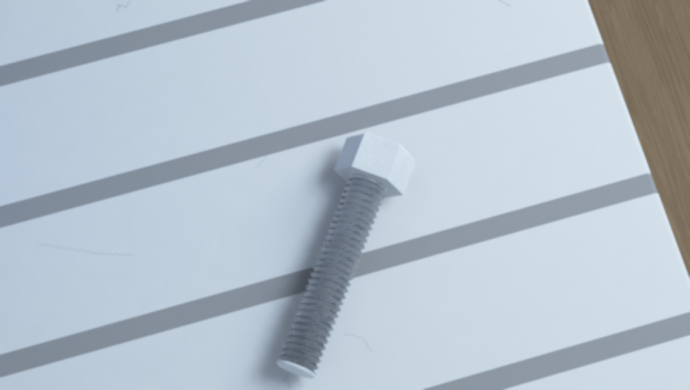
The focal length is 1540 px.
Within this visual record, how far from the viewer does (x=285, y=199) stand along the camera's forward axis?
60.9cm

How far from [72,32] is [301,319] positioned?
0.156 m

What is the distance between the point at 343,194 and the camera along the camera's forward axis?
0.596m

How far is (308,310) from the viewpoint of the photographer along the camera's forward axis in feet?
1.889

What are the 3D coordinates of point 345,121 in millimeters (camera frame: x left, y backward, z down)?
(0, -618, -30)

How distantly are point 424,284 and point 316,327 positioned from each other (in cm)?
5.0

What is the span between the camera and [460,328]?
59.5cm

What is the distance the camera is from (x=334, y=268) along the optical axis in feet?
1.909

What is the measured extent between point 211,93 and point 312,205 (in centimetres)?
6.3

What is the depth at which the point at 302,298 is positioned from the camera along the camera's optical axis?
582 mm

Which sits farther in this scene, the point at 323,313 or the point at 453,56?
the point at 453,56

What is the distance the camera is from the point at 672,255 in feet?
1.982

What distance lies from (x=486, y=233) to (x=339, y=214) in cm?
6.0

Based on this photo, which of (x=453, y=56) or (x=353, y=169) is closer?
(x=353, y=169)

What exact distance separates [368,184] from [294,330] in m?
0.064

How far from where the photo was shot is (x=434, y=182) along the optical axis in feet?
2.006

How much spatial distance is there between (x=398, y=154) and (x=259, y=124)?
0.063 metres

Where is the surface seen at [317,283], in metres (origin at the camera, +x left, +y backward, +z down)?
(0.010, -0.582, 0.033)

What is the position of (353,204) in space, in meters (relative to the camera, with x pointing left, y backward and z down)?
(-0.003, -0.589, 0.004)

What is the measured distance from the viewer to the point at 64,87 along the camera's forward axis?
24.45 inches
